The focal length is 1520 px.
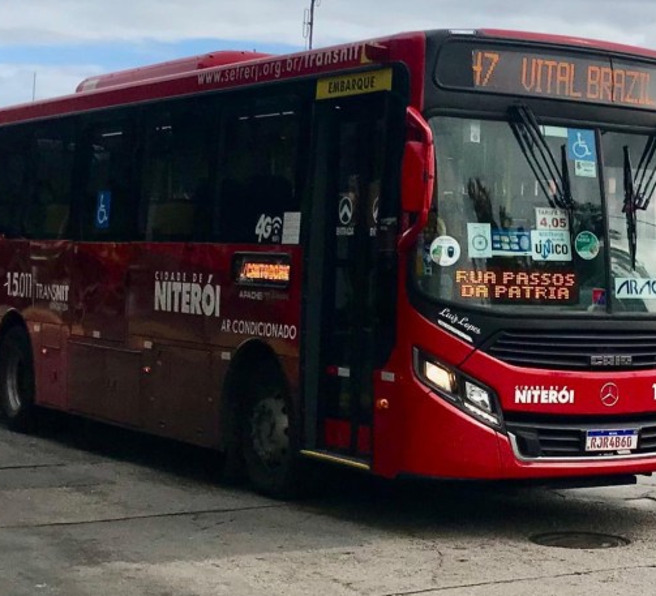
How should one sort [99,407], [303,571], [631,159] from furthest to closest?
1. [99,407]
2. [631,159]
3. [303,571]

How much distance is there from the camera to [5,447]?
13.7 metres

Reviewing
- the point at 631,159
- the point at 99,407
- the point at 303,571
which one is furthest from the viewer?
the point at 99,407

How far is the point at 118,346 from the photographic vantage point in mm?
12846

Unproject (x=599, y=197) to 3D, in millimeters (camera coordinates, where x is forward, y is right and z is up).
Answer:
(9710, 1735, 642)

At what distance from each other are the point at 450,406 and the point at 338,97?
2.25 metres

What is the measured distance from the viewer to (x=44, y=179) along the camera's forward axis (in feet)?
47.3

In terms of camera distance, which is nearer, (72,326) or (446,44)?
(446,44)

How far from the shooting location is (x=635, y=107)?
10.0 metres

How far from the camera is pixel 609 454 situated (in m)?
9.60

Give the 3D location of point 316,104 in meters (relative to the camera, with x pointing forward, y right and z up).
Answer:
(10.32, -0.08, 1.31)

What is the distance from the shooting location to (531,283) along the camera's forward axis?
9462 mm

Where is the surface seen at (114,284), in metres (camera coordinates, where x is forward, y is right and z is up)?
(12.90, -1.82, 0.11)

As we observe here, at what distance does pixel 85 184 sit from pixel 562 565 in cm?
654

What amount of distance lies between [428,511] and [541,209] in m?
2.37

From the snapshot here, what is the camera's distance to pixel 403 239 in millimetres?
9271

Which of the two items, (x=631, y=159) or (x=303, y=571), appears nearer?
(x=303, y=571)

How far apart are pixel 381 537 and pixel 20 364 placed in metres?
6.52

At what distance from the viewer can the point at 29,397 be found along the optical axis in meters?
14.7

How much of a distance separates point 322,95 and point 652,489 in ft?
13.5

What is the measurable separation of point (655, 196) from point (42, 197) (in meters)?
6.65

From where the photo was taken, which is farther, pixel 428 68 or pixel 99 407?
pixel 99 407

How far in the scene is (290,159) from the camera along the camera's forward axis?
1056cm
